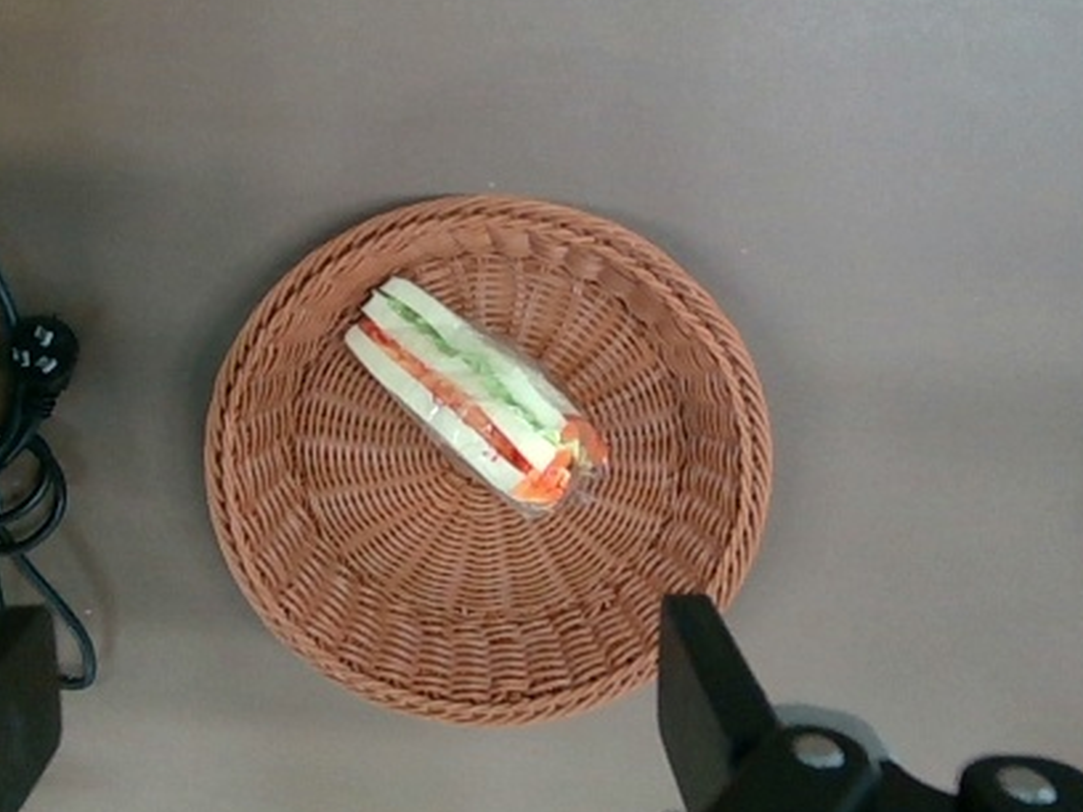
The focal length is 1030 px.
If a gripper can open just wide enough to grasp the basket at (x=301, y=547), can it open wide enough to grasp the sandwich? yes
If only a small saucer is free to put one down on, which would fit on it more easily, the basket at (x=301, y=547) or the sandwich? the sandwich
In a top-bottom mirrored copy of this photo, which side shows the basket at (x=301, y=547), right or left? left
